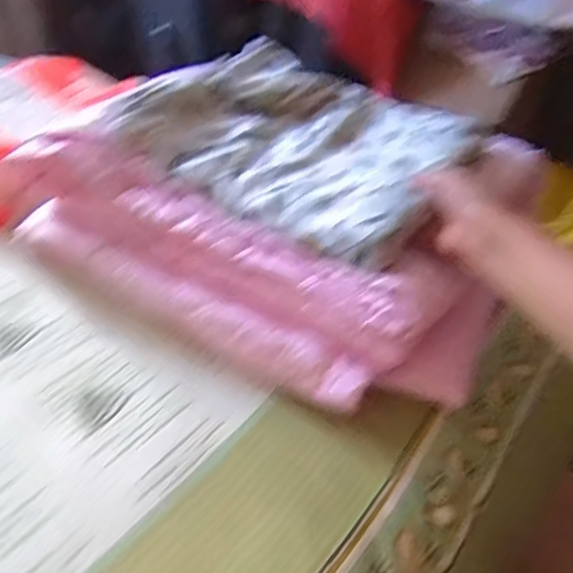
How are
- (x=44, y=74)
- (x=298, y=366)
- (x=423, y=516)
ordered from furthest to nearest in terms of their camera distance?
(x=44, y=74) > (x=298, y=366) > (x=423, y=516)

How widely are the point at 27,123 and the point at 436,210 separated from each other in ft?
2.061

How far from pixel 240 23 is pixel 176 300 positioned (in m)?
0.880

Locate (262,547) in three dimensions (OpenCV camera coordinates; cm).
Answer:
(-1.9, 21.1, 47.2)

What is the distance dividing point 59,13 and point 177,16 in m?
0.391

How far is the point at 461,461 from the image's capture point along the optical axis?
0.554 meters

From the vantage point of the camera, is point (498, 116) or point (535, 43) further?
point (498, 116)

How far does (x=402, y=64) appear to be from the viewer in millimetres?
1235

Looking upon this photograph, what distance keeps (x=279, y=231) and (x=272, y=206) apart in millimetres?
30

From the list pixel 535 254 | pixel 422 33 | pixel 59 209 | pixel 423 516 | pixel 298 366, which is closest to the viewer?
pixel 535 254

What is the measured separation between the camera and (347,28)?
1245 mm

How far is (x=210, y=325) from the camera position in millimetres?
592

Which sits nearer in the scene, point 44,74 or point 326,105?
point 326,105

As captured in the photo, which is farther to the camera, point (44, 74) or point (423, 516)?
point (44, 74)

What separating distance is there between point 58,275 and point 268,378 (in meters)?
0.290

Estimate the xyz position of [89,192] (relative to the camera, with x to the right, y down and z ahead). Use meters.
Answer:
(-0.221, -0.105, 0.655)

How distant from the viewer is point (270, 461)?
496mm

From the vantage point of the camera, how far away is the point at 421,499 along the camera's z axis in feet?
1.703

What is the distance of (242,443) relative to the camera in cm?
49.5

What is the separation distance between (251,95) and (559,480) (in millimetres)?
796

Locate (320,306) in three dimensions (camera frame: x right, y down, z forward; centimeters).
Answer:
(3.2, 1.9, 55.0)

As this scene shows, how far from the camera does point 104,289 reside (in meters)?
0.661

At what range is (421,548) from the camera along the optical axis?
498 mm
